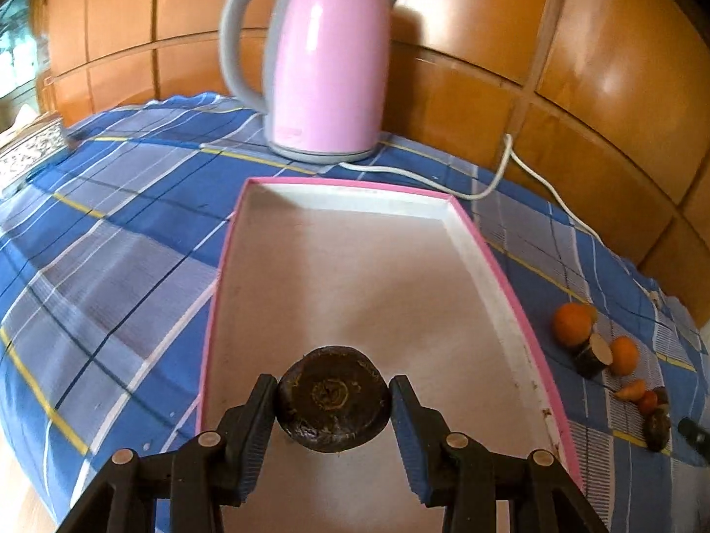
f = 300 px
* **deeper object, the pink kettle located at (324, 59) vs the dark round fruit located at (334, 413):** The pink kettle
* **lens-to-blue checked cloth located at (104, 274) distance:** 184 mm
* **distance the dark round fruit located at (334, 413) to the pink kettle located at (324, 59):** 304 mm
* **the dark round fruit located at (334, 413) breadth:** 42 mm
